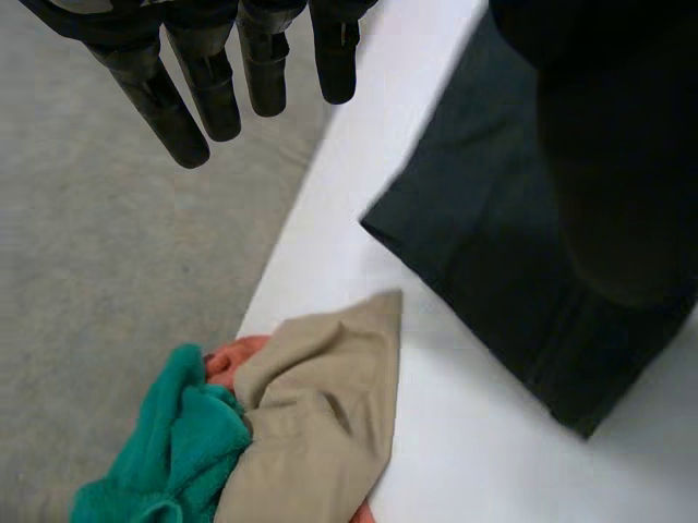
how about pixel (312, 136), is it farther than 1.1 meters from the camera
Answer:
No.
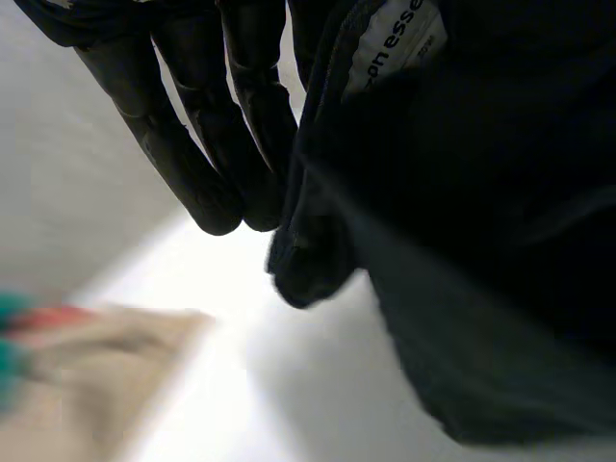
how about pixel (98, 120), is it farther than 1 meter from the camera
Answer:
No.
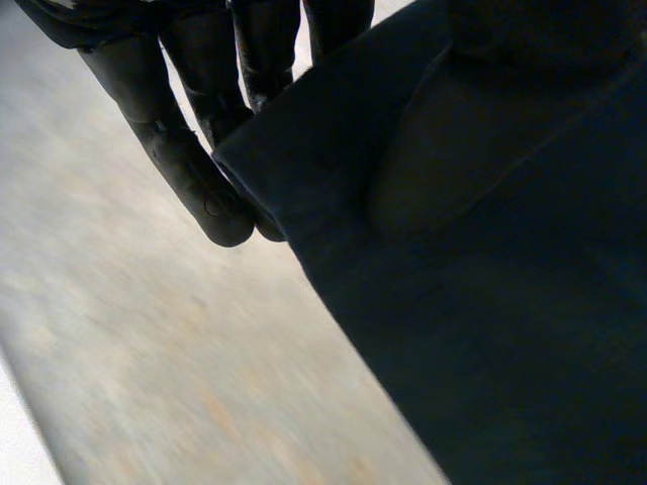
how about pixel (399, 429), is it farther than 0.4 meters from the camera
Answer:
Yes.
